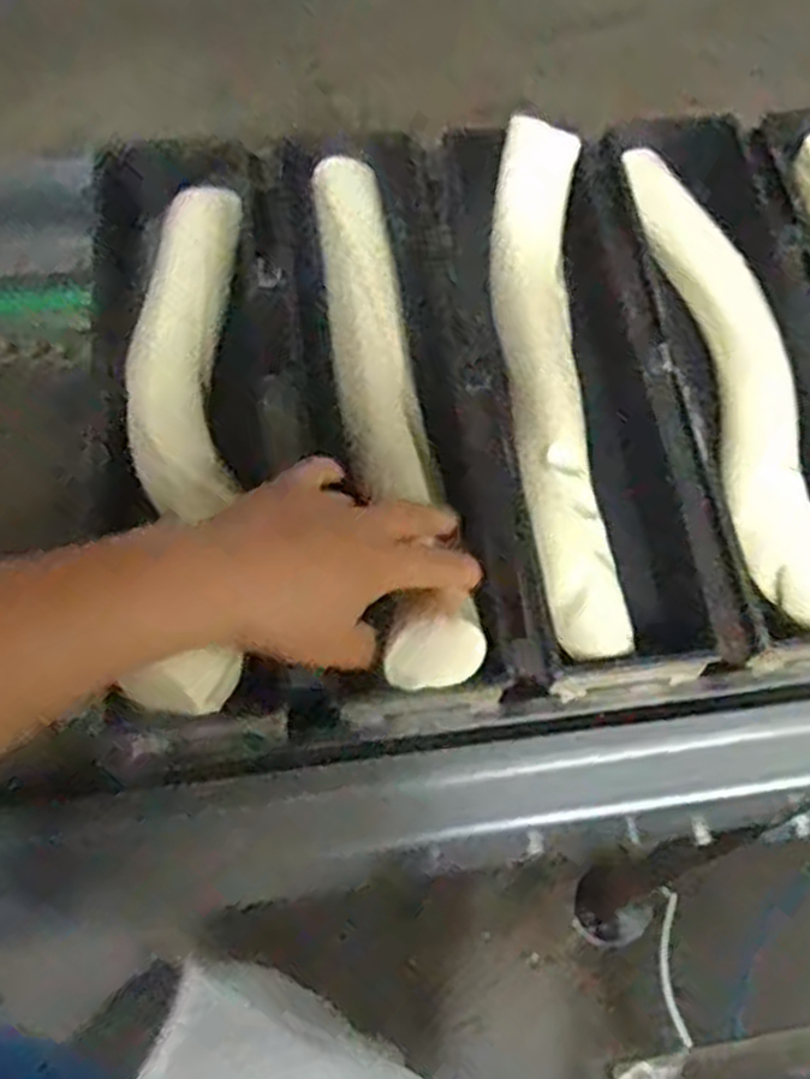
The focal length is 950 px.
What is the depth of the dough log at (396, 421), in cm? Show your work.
Opposite edges: (350, 158), (439, 690)
Physical size ≈ 30.9 cm
Size in pixels = sqrt((439 - 350)^2 + (690 - 158)^2) = 539 px
Distance from the camera = focal length * physical size / size in pixels = 950 * 30.9 / 539 = 54.5 cm
